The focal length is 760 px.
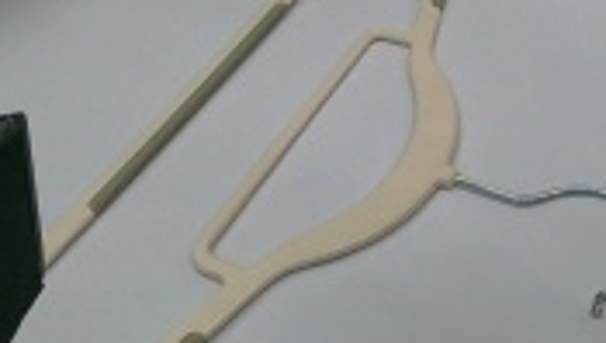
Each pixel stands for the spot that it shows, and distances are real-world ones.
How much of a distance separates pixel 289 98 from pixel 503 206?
10.9 cm

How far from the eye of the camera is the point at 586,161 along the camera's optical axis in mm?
290

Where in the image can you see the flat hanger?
[399,147]

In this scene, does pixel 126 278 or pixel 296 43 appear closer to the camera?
pixel 126 278

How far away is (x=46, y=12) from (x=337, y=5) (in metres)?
0.16

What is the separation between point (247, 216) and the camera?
0.970 feet

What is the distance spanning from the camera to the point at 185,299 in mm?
273

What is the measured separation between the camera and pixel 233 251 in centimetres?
28.4

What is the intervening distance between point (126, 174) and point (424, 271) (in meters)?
0.13

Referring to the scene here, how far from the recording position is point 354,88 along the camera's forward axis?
0.34 meters

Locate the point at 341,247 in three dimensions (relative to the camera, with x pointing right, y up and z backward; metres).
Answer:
(0.014, -0.027, -0.275)

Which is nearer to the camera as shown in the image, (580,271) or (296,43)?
(580,271)

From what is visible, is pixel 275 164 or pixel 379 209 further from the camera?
pixel 275 164

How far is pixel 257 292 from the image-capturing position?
0.27m

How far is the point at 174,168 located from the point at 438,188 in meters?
0.11

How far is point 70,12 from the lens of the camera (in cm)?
41.2

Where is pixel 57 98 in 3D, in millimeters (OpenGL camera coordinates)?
(-118, 35, -361)

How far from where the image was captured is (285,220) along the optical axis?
291mm
